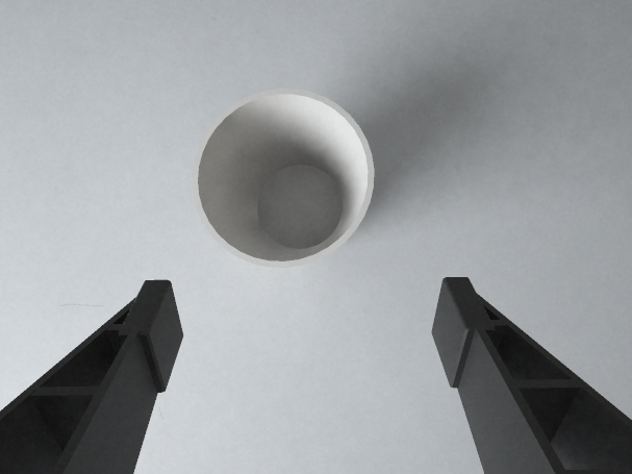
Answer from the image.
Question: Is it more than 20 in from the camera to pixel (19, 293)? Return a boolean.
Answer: False

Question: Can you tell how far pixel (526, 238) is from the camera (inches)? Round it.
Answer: 10 in

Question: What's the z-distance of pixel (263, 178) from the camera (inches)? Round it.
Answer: 11 in

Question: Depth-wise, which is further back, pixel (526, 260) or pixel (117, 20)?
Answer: Pixel (117, 20)

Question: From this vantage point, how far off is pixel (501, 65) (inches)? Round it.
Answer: 11 in

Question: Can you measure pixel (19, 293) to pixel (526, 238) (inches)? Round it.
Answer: 13 in

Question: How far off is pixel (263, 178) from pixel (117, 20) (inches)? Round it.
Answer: 7 in

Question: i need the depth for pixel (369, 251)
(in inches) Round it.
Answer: 11 in

